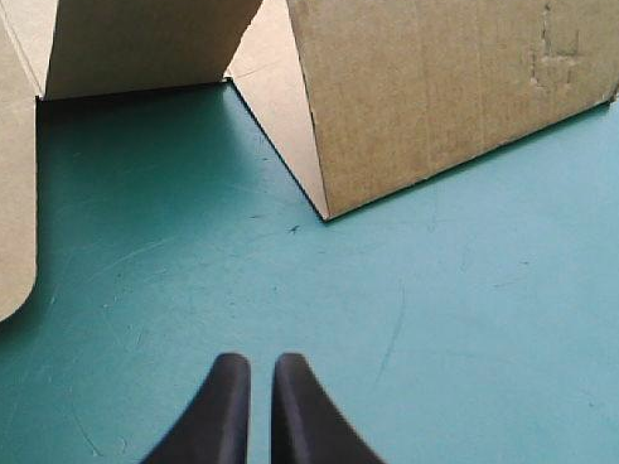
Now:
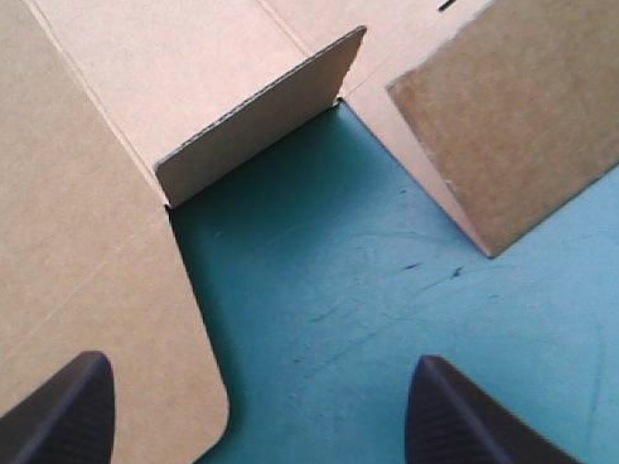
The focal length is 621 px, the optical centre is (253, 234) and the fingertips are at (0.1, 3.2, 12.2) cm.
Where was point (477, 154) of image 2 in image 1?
[341, 96]
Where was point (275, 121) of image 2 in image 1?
[175, 39]
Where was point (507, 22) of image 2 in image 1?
out of view
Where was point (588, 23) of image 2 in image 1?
[443, 22]
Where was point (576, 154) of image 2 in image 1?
[413, 143]
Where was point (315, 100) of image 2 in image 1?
[212, 49]
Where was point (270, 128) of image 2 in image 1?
[167, 48]
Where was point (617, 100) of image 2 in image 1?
[451, 106]
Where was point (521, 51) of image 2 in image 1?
[392, 17]
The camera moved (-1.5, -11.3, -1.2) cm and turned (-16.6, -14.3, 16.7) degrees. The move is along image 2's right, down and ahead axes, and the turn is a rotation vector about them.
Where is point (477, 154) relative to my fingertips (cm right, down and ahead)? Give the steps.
Same point in image 1: (341, 96)
Lens distortion: small
Corrected for the turn = (341, 96) rotated by (16.6, 14.3, -16.7) degrees = (446, -177)
Parallax in y = -177 − 154 = -331 px
Pixels from centre = -177 − 234 = -411 px
Depth = (focal length × move down − pixels from centre × move ahead) ÷ parallax = (621 × (-11.3) − (-411) × (-1.2)) ÷ (-331) = (-7017.3 − 493.2) ÷ (-331) = -7510.5 ÷ (-331) = 22.7 cm
Right of the camera = (x − centre x) × depth ÷ focal length = (477 − 253) × 22.7 ÷ 621 = 8.2 cm
Down from the camera = (y − centre y) × depth ÷ focal length = (154 − 234) × 22.7 ÷ 621 = -2.9 cm
From the fingertips = (right, down, depth) − fingertips = (8.2, -2.9, 22.7) − (0.1, 3.2, 12.2) = (8.1, -6.1, 10.5) cm
Between the fingers? no
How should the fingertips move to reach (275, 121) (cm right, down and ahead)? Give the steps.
Same point in image 1: (175, 39)
Lens distortion: small
Corrected for the turn = (175, 39) rotated by (16.6, 14.3, -16.7) degrees = (241, -166)
Parallax in y = -166 − 121 = -287 px
Pixels from centre = -166 − 234 = -400 px
Depth = (focal length × move down − pixels from centre × move ahead) ÷ parallax = (621 × (-11.3) − (-400) × (-1.2)) ÷ (-287) = (-7017.3 − 480) ÷ (-287) = -7497.3 ÷ (-287) = 26.1 cm
Right of the camera = (x − centre x) × depth ÷ focal length = (275 − 253) × 26.1 ÷ 621 = 0.9 cm
Down from the camera = (y − centre y) × depth ÷ focal length = (121 − 234) × 26.1 ÷ 621 = -4.7 cm
From the fingertips = (right, down, depth) − fingertips = (0.9, -4.7, 26.1) − (0.1, 3.2, 12.2) = (0.8, -7.9, 13.9) cm
Between the fingers? no
